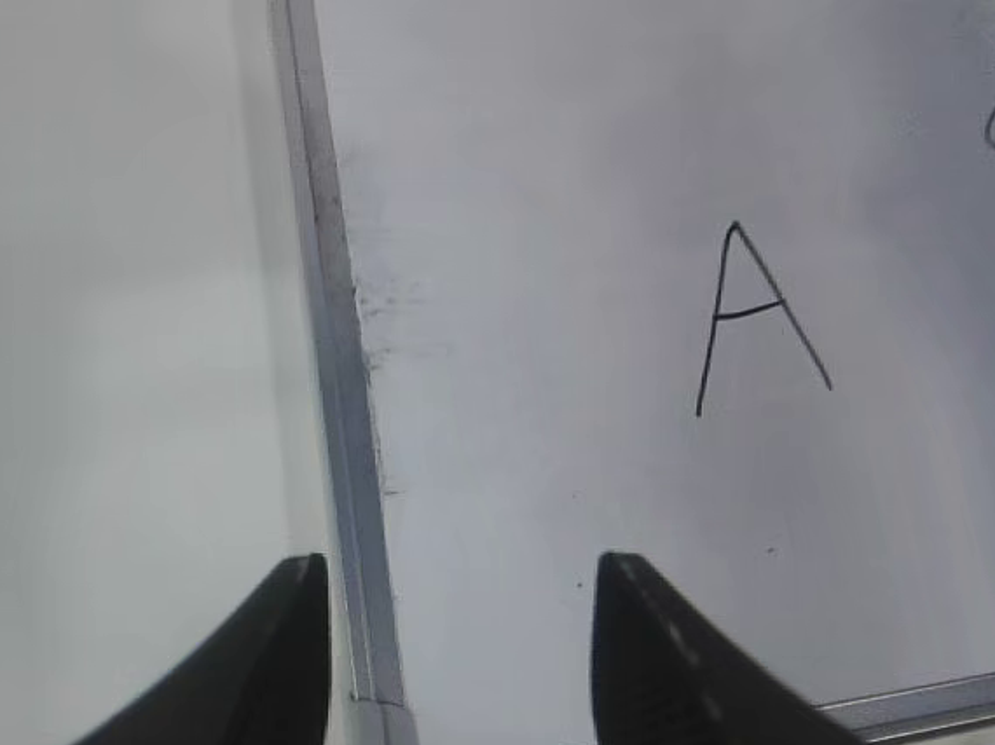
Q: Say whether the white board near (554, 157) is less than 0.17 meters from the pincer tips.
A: no
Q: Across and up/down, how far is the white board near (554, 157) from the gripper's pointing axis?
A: right by 0.040 meters, up by 0.038 meters
